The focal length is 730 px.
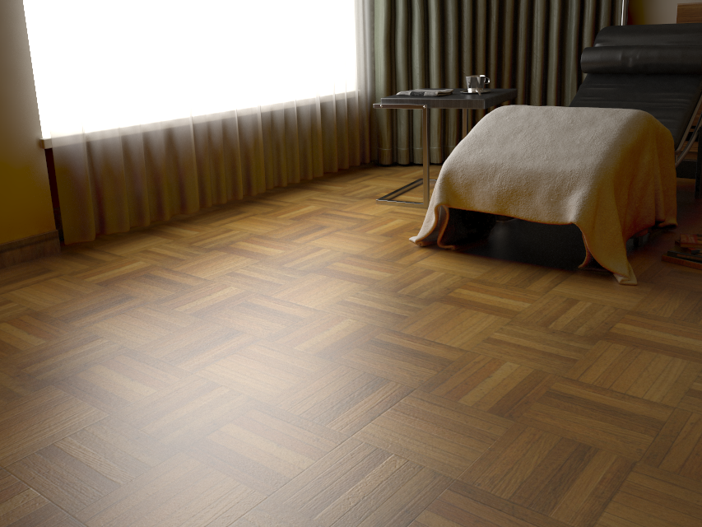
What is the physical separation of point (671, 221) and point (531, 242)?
0.58 m

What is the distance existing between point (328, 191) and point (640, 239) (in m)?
1.67

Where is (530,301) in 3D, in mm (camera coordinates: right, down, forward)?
(562, 118, 2317)

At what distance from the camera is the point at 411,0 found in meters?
4.20

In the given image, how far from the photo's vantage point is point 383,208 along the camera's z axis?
11.5 ft

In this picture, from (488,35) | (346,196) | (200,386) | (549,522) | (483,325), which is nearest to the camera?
(549,522)

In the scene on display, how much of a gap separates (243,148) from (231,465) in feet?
7.77

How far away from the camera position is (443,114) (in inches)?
175

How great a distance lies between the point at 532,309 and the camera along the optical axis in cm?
226

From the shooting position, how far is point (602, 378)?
1827 millimetres

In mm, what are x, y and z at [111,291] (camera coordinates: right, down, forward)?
(-840, 97, 2528)

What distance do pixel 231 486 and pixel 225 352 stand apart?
24.3 inches

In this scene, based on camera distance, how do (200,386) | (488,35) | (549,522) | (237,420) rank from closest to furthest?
(549,522) → (237,420) → (200,386) → (488,35)

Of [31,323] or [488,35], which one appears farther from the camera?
[488,35]

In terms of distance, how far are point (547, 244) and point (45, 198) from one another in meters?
2.02

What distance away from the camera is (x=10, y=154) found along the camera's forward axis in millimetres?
2754

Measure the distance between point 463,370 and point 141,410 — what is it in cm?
80

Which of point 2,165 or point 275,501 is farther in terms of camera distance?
point 2,165

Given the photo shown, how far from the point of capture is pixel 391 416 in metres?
1.68

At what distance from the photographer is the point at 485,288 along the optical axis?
96.0 inches

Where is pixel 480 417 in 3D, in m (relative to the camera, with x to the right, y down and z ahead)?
(0.29, 0.34, 1.67)

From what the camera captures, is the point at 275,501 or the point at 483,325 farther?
the point at 483,325

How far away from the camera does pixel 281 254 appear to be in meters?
2.86
